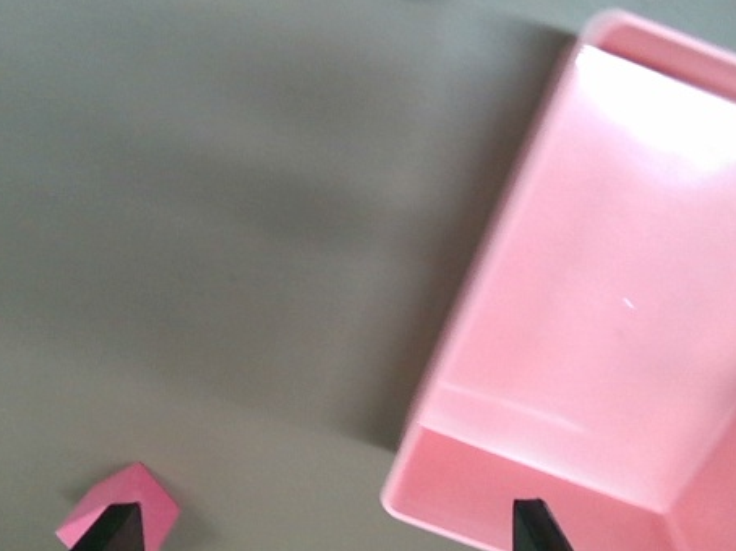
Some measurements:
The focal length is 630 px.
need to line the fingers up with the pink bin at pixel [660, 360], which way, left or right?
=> right
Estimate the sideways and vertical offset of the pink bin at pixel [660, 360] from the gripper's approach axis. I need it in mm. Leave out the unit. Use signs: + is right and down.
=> (224, 31)
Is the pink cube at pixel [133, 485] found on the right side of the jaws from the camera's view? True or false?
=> false
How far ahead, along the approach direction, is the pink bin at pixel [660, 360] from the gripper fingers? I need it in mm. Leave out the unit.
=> 284
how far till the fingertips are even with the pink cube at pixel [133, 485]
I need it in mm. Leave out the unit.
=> 351
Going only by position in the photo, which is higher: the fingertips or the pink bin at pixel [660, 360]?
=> the pink bin at pixel [660, 360]
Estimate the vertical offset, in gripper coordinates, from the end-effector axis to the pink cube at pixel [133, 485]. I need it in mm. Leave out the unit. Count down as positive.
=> 155
